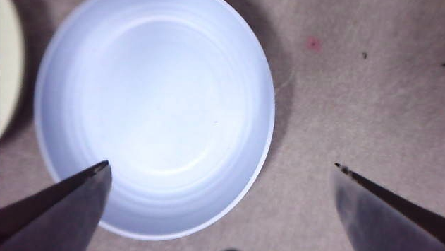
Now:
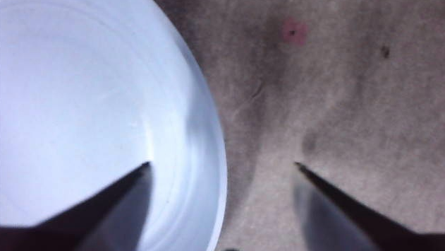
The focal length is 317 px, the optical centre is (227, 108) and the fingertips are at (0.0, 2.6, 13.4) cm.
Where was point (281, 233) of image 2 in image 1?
[302, 171]
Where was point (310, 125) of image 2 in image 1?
[322, 97]
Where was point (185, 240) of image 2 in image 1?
[237, 174]
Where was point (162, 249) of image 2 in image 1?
[221, 182]
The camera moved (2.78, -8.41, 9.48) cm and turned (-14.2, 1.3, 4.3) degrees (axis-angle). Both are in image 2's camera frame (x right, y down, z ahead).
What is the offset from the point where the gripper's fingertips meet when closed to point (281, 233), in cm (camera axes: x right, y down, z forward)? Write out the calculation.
Match in image 1: (302, 171)
Lens distortion: small
Without the rotation = (302, 171) rotated by (14.2, -1.3, -4.3) degrees = (295, 86)
Disparity in y = 86 − 233 = -147 px
Pixels from centre = 86 − 108 = -22 px
Depth = (focal length × move down − pixels from centre × move ahead) ÷ disparity = (317 × (-8.41) − (-22) × 9.48) ÷ (-147) = (-2665.97 − (-208.56)) ÷ (-147) = -2457.41 ÷ (-147) = 16.7 cm
Right of the camera = (x − centre x) × depth ÷ focal length = (281 − 227) × 16.7 ÷ 317 = 2.8 cm
Down from the camera = (y − centre y) × depth ÷ focal length = (233 − 108) × 16.7 ÷ 317 = 6.6 cm
From the fingertips = (right, down, depth) − fingertips = (2.8, 6.6, 16.7) − (0.0, 2.6, 13.4) = (2.8, 4.0, 3.3) cm
Would the fingertips close on that exact spot? no
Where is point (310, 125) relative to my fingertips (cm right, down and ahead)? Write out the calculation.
Match in image 1: (322, 97)
Lens distortion: small
Without the rotation = (322, 97) rotated by (14.2, -1.3, -4.3) degrees = (314, 9)
Disparity in y = 9 − 125 = -116 px
Pixels from centre = 9 − 108 = -99 px
Depth = (focal length × move down − pixels from centre × move ahead) ÷ disparity = (317 × (-8.41) − (-99) × 9.48) ÷ (-116) = (-2665.97 − (-938.52)) ÷ (-116) = -1727.45 ÷ (-116) = 14.9 cm
Right of the camera = (x − centre x) × depth ÷ focal length = (310 − 227) × 14.9 ÷ 317 = 3.9 cm
Down from the camera = (y − centre y) × depth ÷ focal length = (125 − 108) × 14.9 ÷ 317 = 0.8 cm
From the fingertips = (right, down, depth) − fingertips = (3.9, 0.8, 14.9) − (0.0, 2.6, 13.4) = (3.9, -1.8, 1.5) cm
Would the fingertips close on that exact spot? no
